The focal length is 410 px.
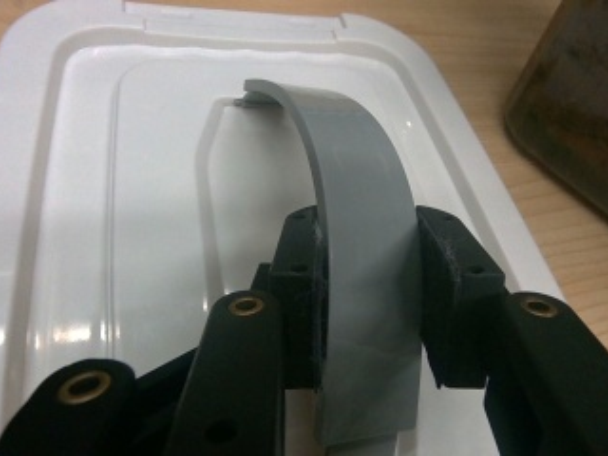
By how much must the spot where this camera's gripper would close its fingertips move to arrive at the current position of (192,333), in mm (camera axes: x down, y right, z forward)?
(25, -51, 18)

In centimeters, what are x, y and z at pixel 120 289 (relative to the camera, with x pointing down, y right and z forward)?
(2.0, -5.8, 13.5)

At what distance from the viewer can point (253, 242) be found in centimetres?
14.1

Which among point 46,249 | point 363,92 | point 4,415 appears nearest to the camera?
point 4,415

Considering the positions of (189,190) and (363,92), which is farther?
(363,92)

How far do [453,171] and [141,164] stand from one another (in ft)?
0.408

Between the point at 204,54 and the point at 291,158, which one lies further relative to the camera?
the point at 204,54

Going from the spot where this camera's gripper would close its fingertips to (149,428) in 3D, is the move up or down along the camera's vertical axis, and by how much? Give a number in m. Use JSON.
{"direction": "down", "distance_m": 0.022}

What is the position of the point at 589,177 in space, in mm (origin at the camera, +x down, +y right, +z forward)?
(-22, 123, 168)

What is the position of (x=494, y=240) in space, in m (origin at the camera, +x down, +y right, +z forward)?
(0.005, 0.075, 0.156)

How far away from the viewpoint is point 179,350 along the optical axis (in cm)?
12.8

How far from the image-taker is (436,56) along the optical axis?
20.6 centimetres

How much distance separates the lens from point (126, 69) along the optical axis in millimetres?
180

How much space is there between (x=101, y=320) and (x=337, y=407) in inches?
3.33

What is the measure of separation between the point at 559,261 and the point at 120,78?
19.3 cm

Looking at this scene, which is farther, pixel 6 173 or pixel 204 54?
pixel 204 54

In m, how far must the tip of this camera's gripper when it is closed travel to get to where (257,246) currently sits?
0.042

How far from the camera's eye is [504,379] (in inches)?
2.56

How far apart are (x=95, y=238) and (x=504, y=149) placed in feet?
0.555

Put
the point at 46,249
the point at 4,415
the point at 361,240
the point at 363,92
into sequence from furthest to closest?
the point at 363,92
the point at 46,249
the point at 4,415
the point at 361,240

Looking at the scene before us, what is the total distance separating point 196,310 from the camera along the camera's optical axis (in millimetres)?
134

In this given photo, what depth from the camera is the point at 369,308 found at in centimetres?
8.3

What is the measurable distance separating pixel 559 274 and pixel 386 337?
10.5 centimetres

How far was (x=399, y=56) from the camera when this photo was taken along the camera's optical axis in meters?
0.202

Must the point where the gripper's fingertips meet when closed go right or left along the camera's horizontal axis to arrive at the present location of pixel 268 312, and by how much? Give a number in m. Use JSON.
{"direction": "left", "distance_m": 0.023}

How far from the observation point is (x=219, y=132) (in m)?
0.169
